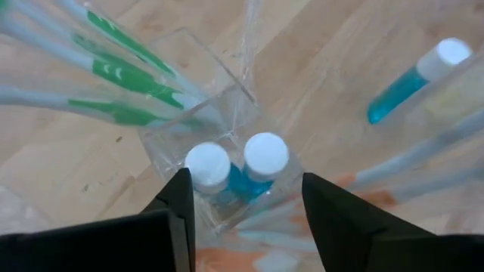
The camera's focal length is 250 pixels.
Grasp planning: width of the white cap at <451, 52> (centimetres)?
Answer:
1.8 cm or so.
How far is the white cap at <451, 52> from me, looking through this camera (centimetres)?
Answer:
Looks like 16.4 cm.
